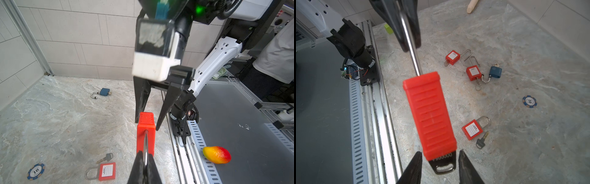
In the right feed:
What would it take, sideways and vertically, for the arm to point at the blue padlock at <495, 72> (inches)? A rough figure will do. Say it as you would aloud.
Eight inches to the right / zero inches up.

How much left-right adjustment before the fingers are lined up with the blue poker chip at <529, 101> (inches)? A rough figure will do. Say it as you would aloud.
Twelve inches to the right.

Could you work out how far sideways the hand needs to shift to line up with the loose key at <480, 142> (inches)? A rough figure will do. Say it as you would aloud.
Five inches to the right.

